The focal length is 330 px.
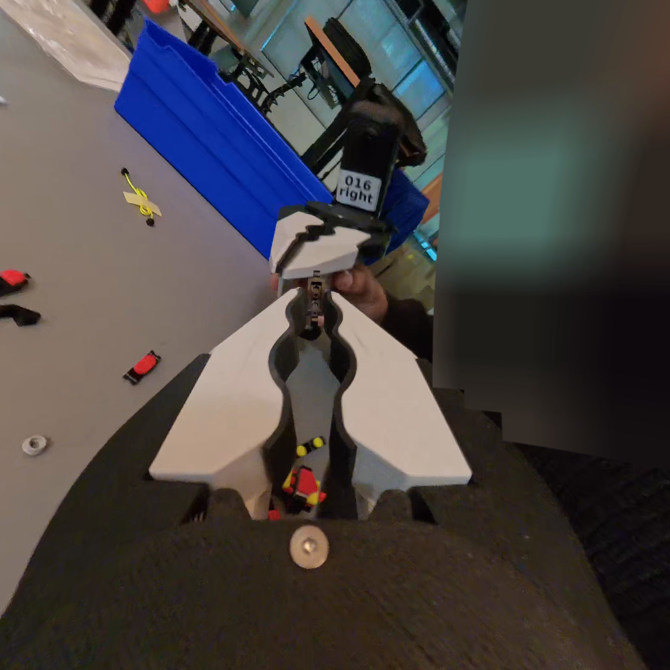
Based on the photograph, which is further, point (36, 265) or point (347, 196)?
point (347, 196)

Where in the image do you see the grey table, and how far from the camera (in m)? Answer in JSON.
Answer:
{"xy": [64, 356], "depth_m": 0.166}

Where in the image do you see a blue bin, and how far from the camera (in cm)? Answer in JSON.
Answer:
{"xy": [212, 137], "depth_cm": 37.2}

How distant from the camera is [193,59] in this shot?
0.43 metres

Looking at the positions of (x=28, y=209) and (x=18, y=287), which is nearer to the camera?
(x=18, y=287)

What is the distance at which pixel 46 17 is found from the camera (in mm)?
366

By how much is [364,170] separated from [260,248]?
0.21 metres

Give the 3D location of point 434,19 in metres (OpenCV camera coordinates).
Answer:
(1.410, -4.565, 4.665)

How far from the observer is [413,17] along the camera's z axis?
15.404 feet

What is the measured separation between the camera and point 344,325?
109 millimetres

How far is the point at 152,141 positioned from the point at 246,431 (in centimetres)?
45.5

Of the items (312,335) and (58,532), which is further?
(312,335)

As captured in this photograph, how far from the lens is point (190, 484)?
0.06 metres

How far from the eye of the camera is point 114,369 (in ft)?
0.60

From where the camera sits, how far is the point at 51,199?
218mm

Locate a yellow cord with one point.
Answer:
(140,198)

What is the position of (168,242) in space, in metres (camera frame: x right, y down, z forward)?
(-0.160, -0.089, 0.298)

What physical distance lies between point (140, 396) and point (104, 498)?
0.15 m

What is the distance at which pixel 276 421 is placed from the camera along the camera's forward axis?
0.246 feet

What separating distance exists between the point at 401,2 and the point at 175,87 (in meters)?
6.37
